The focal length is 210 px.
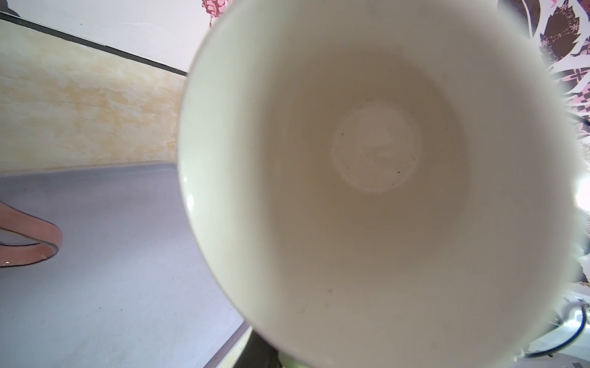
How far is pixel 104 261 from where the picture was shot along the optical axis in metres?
0.223

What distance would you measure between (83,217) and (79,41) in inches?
12.22

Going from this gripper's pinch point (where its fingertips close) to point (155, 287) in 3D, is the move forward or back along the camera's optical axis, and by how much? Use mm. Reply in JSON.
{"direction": "forward", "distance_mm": 151}

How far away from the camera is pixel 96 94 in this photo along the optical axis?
1.027 ft

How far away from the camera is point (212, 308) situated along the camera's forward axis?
283 millimetres

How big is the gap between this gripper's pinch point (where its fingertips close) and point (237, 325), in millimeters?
265

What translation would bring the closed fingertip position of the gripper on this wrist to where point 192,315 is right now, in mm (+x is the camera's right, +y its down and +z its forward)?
(-133, 116, 166)

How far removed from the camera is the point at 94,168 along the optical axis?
25.5cm

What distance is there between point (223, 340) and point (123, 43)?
0.535 meters

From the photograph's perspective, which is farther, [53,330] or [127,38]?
[127,38]

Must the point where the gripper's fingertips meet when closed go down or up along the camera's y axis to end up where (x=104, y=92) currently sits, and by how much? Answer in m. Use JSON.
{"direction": "up", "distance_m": 0.174}

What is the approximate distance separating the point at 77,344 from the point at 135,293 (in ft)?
0.172

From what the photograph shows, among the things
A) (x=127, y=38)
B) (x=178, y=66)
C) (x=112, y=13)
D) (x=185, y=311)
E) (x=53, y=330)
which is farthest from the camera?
(x=178, y=66)

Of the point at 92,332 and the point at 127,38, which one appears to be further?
the point at 127,38

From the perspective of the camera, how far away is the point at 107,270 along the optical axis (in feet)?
0.730

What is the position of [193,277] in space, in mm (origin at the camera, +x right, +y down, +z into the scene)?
(-144, 131, 285)

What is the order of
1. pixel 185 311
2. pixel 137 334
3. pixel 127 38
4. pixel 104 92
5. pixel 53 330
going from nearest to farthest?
pixel 53 330, pixel 137 334, pixel 185 311, pixel 104 92, pixel 127 38

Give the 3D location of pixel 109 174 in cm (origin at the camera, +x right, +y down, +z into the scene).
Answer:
(-24.6, -0.2, 26.9)

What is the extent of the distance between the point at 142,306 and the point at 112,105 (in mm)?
284

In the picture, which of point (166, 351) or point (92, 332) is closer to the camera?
point (92, 332)

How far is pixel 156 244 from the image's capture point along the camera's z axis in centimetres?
27.0

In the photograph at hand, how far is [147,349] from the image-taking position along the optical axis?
215 mm

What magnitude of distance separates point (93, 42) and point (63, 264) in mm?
377

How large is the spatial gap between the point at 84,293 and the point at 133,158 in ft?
0.570

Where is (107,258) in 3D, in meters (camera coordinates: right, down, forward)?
(-0.209, 0.085, 0.226)

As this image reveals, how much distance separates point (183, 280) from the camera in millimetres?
273

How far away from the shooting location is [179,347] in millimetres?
236
